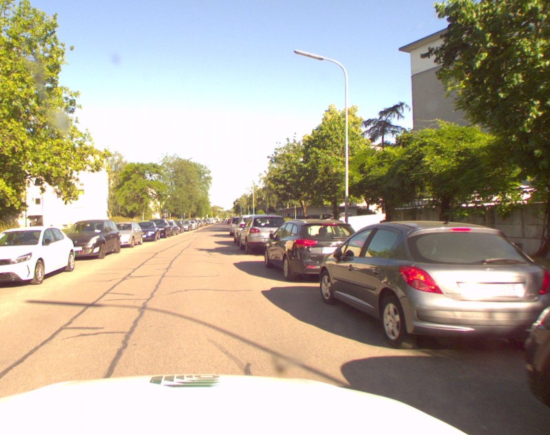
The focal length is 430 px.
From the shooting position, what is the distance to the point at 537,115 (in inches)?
417

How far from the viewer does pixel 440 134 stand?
18.0m

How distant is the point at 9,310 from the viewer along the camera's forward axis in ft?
22.6

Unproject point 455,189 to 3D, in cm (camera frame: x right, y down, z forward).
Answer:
(669, -109, 1866)

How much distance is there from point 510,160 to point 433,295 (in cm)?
779

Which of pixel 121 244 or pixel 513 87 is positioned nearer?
pixel 513 87

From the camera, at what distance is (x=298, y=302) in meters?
8.07

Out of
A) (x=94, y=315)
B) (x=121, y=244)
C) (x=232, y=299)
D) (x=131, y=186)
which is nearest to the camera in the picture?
(x=94, y=315)

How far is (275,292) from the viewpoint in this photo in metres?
9.04

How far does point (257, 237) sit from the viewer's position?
17.2 meters

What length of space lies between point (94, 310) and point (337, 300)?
4165 millimetres

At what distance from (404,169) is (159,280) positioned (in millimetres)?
11666

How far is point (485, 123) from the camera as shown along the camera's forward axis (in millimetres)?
13491

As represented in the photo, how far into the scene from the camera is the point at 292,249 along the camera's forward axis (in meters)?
10.2

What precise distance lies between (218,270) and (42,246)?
5025 mm

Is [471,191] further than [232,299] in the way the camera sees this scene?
Yes

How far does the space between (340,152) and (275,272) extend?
50.8ft

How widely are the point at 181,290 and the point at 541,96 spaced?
8752mm

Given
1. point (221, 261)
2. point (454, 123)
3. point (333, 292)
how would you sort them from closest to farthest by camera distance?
point (333, 292)
point (221, 261)
point (454, 123)

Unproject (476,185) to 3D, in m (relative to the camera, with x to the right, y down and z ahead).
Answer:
(6.21, -1.02, 15.61)

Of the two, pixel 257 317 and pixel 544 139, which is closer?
pixel 257 317

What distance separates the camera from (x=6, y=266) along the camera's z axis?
9036mm

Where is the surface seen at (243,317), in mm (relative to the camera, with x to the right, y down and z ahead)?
(-544, 1526, 6655)
